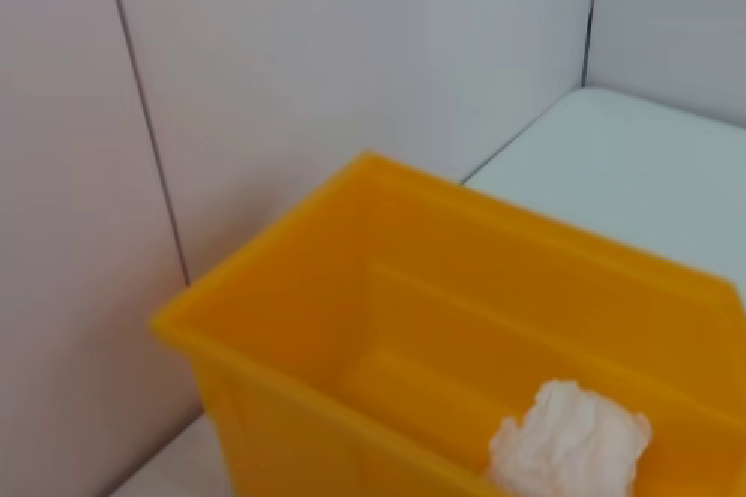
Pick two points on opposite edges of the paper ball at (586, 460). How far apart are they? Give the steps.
Actual size ≈ 5.4 cm
Endpoints: (519, 419), (633, 489)
Size in the image = √((633 − 519)² + (489 − 419)²) = 134 px
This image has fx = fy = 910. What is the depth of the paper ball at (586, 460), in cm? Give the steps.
Depth = focal length × actual size ÷ size in the image = 910 × 5.4 ÷ 134 = 36.7 cm
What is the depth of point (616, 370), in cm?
40.1
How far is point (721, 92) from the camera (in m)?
0.656
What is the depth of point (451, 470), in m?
0.291
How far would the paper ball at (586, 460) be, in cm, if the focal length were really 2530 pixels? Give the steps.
Depth = focal length × actual size ÷ size in the image = 2530 × 5.4 ÷ 134 = 102.0 cm
